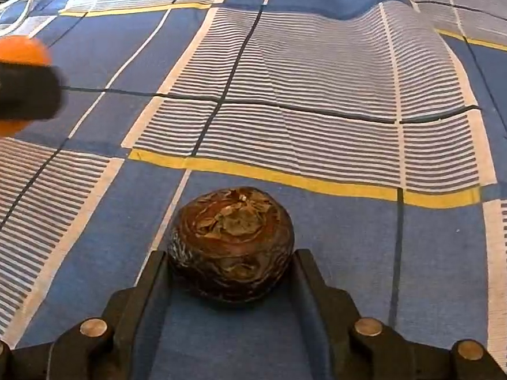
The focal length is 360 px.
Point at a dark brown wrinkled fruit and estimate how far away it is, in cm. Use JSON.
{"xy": [231, 240], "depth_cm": 11.0}
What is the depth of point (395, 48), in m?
0.195
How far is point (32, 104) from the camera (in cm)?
10.3
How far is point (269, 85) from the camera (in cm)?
19.6
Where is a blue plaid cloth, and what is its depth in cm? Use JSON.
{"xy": [478, 165], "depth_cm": 12.7}
